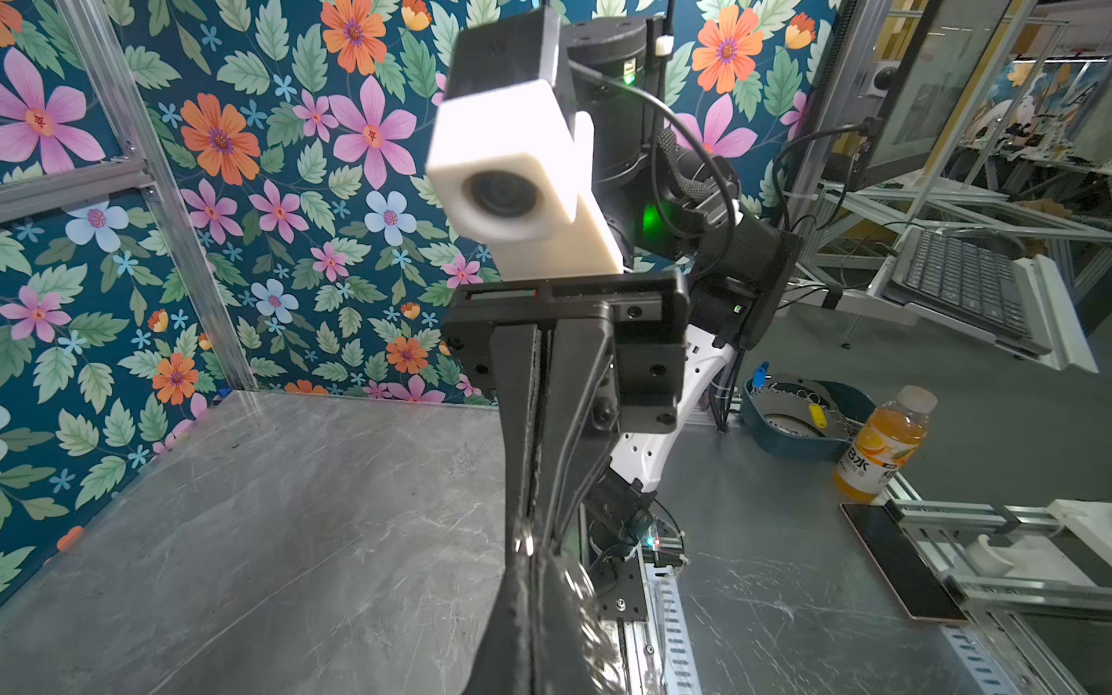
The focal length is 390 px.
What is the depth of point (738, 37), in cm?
51.4
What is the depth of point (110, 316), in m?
0.598
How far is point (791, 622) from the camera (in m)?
0.504
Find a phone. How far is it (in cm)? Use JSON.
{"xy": [928, 604], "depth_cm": 52.5}
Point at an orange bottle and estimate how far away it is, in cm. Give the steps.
Position in the image: (889, 438)
Edges: (849, 496), (924, 389)
Apparent size = √((924 − 849)² + (496 − 389)²) = 131 px
Real size ≈ 19.8 cm
Distance = focal length × real size ÷ apparent size = 390 × 19.8 ÷ 131 = 58.9 cm
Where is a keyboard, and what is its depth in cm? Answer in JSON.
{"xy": [951, 276], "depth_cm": 48.9}
